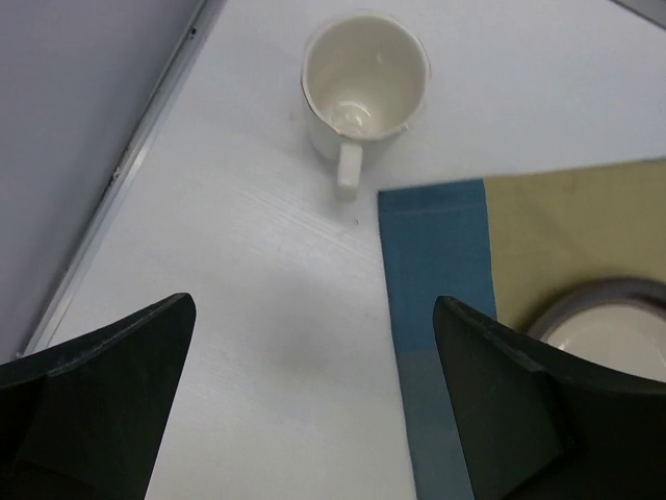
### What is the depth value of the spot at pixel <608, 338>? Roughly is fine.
~37 cm

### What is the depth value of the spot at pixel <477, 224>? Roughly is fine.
~37 cm

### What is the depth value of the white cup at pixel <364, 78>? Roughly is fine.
~32 cm

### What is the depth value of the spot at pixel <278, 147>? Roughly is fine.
~37 cm

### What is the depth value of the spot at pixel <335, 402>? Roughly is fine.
~36 cm

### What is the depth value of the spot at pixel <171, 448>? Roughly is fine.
~35 cm

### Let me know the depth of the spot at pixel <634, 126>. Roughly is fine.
~39 cm

